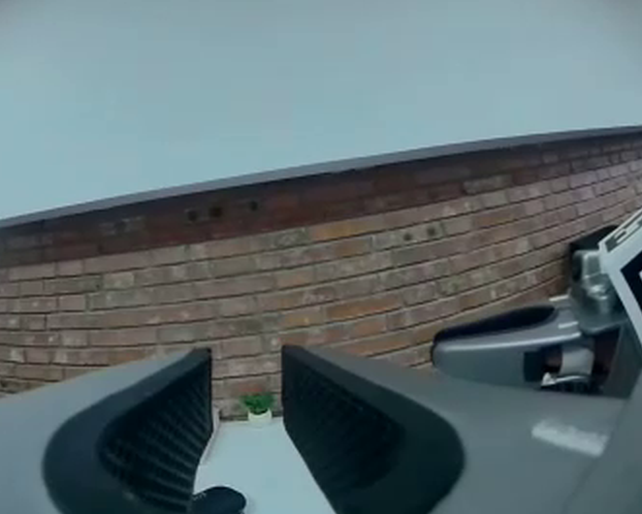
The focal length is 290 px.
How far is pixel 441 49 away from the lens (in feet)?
2.766

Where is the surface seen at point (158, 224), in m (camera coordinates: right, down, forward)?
(-0.495, -0.093, 0.801)

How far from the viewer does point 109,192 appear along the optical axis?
646 mm

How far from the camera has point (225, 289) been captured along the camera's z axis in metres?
0.826

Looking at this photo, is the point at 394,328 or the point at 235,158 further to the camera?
the point at 394,328

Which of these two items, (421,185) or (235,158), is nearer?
(235,158)

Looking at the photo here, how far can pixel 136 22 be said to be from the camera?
2.226 ft

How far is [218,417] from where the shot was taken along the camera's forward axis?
2.598 feet

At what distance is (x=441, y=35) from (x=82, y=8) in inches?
54.45

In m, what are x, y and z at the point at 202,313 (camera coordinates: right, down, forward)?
(-0.336, 0.173, 0.809)

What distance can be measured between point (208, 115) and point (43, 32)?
2.995 feet

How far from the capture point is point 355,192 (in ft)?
2.994

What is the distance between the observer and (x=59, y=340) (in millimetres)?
714

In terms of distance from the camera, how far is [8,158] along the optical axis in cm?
57.7

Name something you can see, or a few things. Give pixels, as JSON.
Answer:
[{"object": "case", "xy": [216, 507]}]

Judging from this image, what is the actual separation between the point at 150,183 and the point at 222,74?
0.391 m

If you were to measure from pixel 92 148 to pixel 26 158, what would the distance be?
0.273m
